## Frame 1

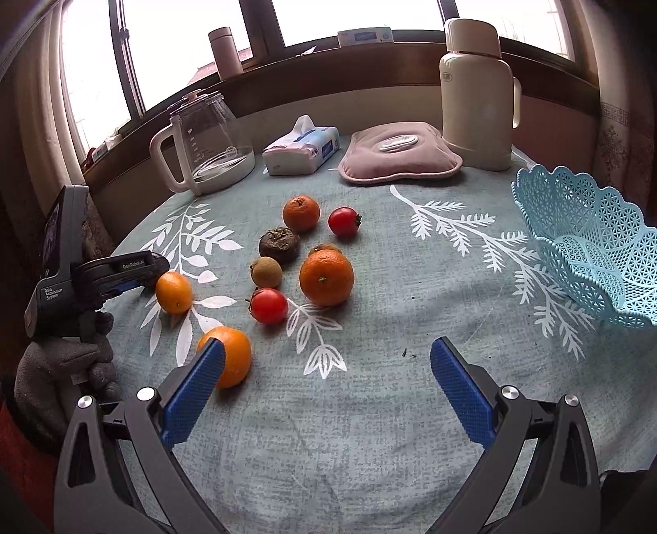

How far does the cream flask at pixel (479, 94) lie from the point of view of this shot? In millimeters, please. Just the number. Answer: 242
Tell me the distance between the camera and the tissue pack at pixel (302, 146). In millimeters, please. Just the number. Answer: 363
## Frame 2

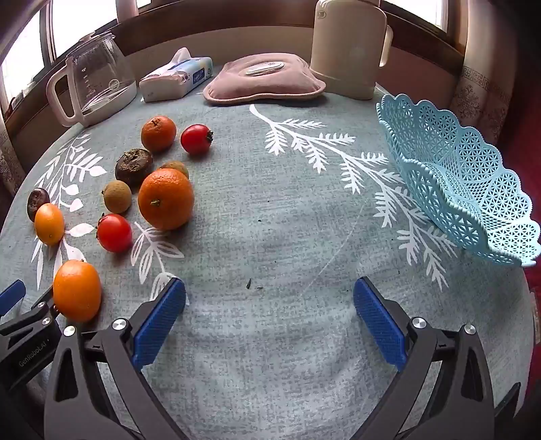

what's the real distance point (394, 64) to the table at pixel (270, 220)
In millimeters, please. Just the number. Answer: 694
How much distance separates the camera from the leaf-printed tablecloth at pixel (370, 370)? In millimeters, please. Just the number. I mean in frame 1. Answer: 144
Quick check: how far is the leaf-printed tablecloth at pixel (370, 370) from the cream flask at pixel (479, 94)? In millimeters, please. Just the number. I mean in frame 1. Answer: 372
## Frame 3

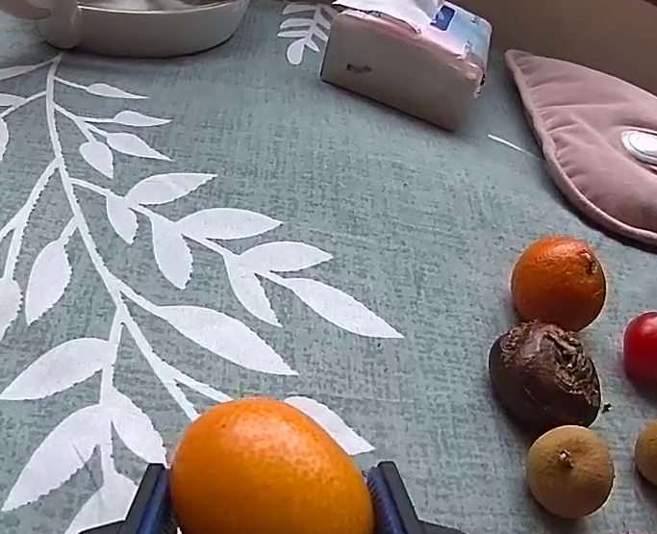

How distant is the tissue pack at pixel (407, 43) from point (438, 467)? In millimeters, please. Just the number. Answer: 246
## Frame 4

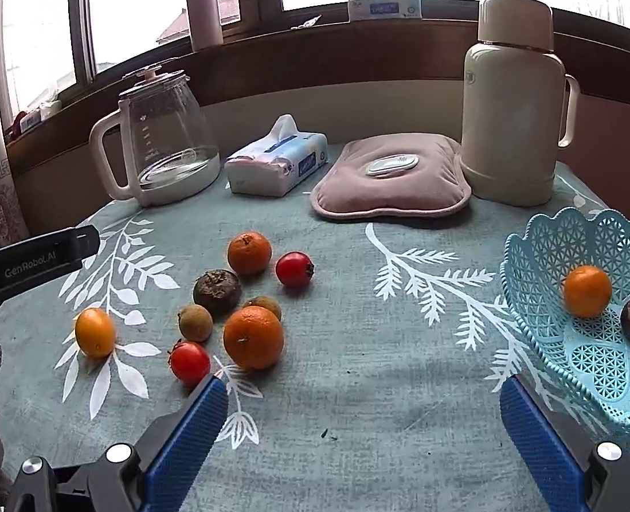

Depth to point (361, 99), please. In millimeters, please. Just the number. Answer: 585
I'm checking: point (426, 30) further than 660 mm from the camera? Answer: Nope
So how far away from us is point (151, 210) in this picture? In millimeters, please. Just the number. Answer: 491
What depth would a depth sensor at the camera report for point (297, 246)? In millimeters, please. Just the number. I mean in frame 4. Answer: 331
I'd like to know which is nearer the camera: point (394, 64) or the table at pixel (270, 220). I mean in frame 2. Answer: table at pixel (270, 220)
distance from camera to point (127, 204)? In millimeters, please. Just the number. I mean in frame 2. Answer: 139
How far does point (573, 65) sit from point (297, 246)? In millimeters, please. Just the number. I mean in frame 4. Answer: 608
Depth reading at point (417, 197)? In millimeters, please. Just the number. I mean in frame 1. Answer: 264
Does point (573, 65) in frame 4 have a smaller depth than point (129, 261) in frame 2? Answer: Nope
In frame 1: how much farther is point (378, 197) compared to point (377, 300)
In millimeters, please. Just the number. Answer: 99
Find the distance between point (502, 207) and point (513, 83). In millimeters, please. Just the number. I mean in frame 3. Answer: 223
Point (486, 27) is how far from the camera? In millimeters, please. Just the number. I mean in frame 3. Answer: 396
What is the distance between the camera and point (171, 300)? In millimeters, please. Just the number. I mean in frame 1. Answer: 196
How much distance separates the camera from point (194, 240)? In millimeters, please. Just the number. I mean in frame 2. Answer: 128
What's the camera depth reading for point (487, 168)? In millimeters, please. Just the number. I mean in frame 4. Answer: 358
